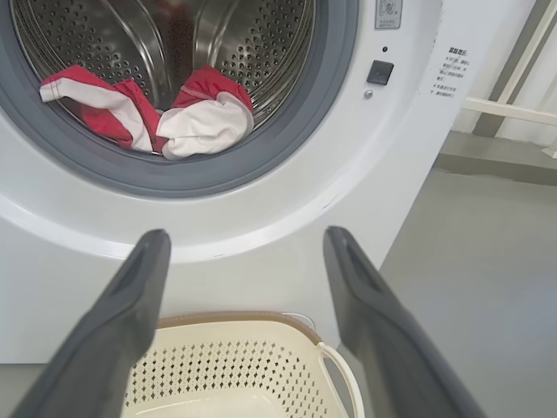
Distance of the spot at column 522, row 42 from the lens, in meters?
1.259 m
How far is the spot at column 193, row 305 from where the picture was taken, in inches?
19.9 in
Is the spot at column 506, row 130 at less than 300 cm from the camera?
yep
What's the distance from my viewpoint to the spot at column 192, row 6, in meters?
0.577 m
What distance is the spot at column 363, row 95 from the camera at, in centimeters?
38.9 cm
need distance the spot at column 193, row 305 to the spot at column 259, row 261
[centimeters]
10.8 cm
